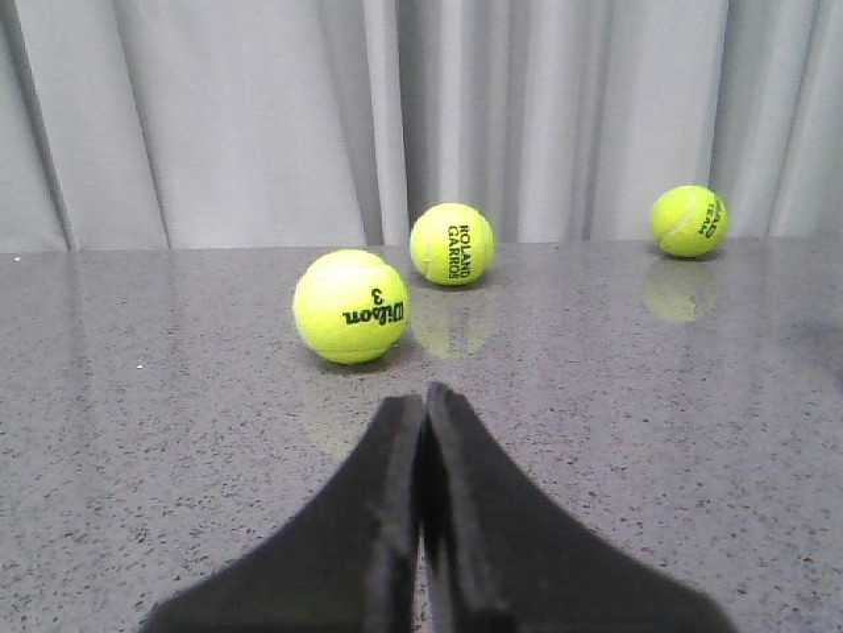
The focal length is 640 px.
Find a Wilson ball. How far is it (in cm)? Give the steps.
Pixel: (352, 306)
Edges: (309, 348), (392, 265)
Apparent size = sqrt((392 - 309)^2 + (348 - 265)^2) = 117 px
Physical size ≈ 6.8 cm
Depth = focal length * physical size / apparent size = 640 * 6.8 / 117 = 37.2 cm
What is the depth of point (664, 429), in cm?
31.6
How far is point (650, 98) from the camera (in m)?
0.618
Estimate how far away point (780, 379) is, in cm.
36.5
